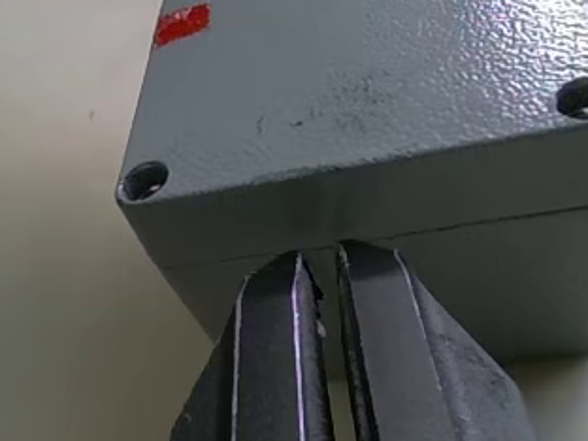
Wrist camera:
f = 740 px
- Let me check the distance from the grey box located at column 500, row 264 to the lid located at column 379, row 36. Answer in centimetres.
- roughly 3.8 centimetres
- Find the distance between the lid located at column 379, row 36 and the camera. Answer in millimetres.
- roughly 112 millimetres
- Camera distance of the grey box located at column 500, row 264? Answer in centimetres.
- roughly 10.9 centimetres
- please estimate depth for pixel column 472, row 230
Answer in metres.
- roughly 0.104 metres
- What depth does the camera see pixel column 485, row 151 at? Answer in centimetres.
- roughly 9.2 centimetres
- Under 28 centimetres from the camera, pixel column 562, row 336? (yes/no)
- yes
